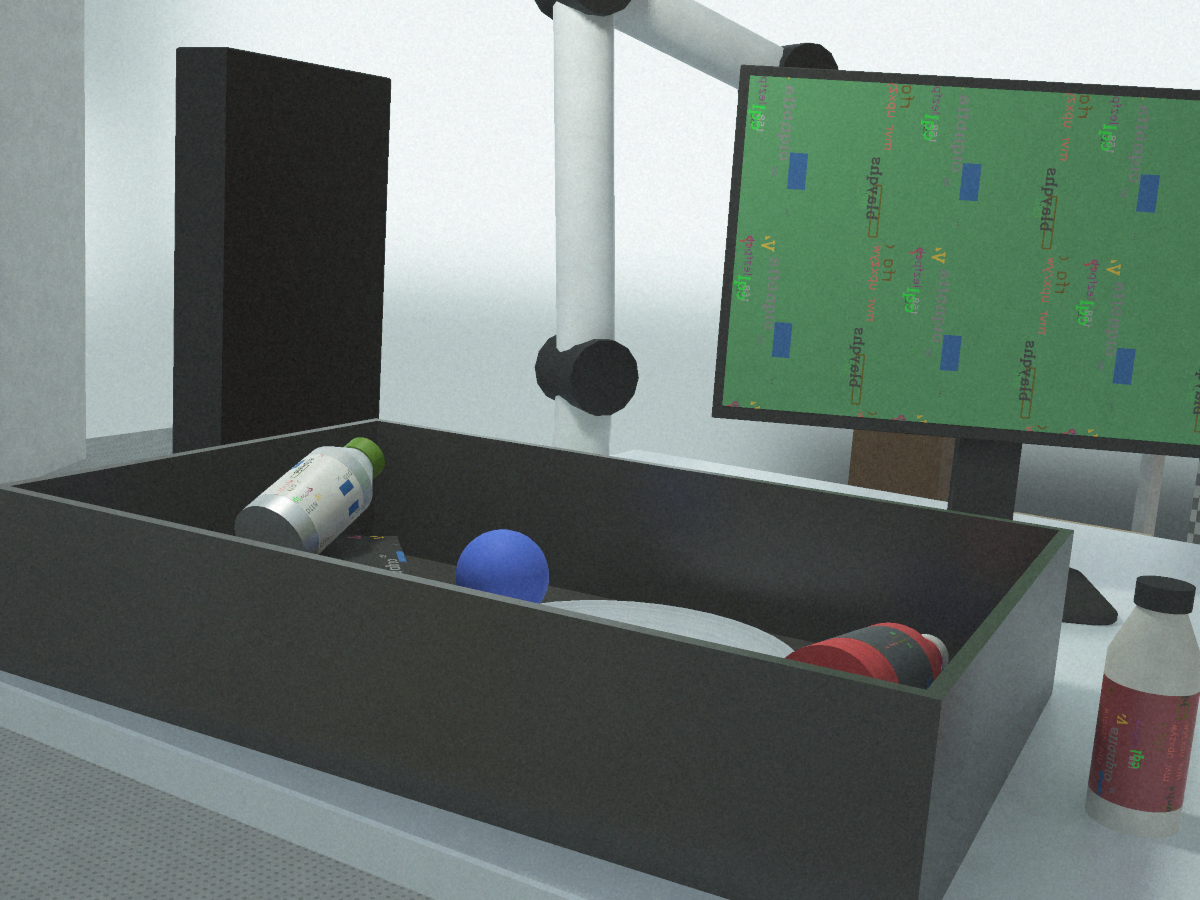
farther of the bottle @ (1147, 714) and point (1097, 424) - point (1097, 424)
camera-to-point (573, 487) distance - 108.0 centimetres
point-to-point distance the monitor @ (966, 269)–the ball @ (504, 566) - 51.4 centimetres
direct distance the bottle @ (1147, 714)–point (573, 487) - 50.5 centimetres
